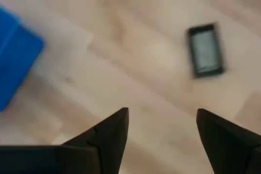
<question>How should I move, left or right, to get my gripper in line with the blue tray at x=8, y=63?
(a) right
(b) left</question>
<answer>b</answer>
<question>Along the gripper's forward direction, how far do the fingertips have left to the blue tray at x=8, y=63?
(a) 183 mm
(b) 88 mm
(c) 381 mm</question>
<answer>b</answer>
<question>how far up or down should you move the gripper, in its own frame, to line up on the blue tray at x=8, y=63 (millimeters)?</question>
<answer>Up: 19 mm.</answer>
